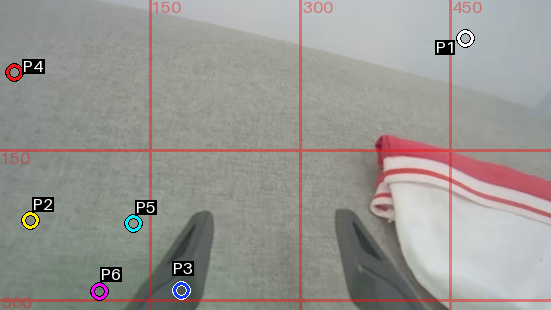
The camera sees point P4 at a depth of 7.6 in.
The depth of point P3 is 2.9 in.
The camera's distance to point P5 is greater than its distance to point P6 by 0.9 in.
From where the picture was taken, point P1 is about 21.5 in away.
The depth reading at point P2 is 5.0 in.
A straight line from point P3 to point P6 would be 2.4 in long.
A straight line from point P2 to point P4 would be 4.8 in long.
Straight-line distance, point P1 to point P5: 24.5 in.
